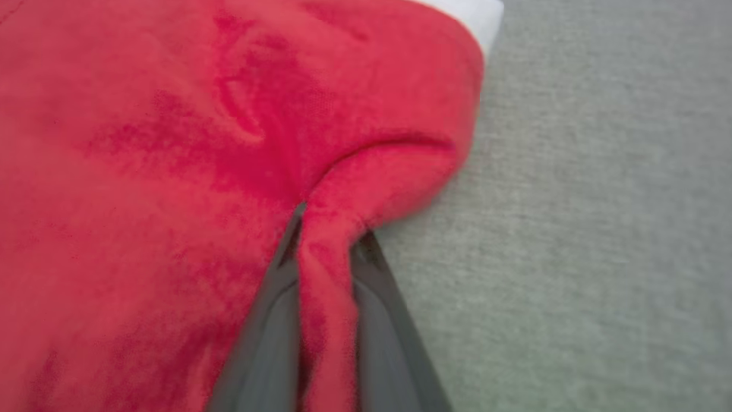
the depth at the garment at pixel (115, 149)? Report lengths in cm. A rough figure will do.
10 cm

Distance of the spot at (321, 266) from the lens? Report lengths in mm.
77 mm

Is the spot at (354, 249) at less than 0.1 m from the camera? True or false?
true

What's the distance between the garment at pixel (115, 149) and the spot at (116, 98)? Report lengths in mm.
16 mm

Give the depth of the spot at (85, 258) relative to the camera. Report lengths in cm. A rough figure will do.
8 cm

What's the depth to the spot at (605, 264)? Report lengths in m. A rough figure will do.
0.09 m

